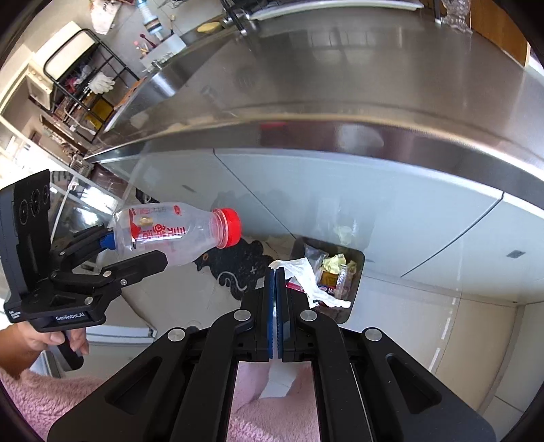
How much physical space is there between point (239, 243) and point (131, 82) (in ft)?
3.907

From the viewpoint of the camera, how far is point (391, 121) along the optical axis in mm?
109

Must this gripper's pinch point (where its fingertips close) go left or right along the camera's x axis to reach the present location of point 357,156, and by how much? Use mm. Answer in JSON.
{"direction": "right", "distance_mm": 68}

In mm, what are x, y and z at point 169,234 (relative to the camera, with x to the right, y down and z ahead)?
(-81, 9, 153)

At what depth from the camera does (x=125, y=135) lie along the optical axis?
32.4 cm

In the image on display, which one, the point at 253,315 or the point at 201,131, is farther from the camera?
the point at 201,131

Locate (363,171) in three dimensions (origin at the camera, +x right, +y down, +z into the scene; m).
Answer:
(0.096, -0.054, 0.199)

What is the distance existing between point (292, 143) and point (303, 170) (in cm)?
8.3

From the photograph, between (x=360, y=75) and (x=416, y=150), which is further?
(x=360, y=75)

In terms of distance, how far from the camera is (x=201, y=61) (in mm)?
566

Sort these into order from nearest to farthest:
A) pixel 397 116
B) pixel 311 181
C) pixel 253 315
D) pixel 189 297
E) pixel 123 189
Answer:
1. pixel 253 315
2. pixel 397 116
3. pixel 311 181
4. pixel 189 297
5. pixel 123 189

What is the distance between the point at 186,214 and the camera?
17.0 centimetres

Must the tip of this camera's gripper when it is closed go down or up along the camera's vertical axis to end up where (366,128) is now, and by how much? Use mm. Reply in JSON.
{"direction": "up", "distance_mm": 100}

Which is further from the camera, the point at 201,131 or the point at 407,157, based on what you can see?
the point at 201,131

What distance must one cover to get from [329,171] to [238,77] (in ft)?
0.524

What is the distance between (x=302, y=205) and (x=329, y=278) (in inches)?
11.61

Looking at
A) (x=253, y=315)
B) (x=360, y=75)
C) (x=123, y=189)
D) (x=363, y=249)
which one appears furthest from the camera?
(x=123, y=189)

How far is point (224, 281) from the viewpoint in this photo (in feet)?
3.411

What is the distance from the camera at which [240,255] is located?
1.060 metres

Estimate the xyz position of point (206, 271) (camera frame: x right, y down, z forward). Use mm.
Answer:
(-360, 265, 1110)

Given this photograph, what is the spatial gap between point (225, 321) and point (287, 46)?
306mm

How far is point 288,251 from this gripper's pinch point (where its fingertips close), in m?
0.848

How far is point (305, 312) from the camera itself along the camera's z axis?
0.261 feet

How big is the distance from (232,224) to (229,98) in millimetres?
134

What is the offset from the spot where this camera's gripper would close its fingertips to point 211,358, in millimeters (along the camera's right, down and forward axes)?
(-20, 6, -75)

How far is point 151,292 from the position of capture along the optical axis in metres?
1.244

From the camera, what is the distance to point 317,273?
56.8 centimetres
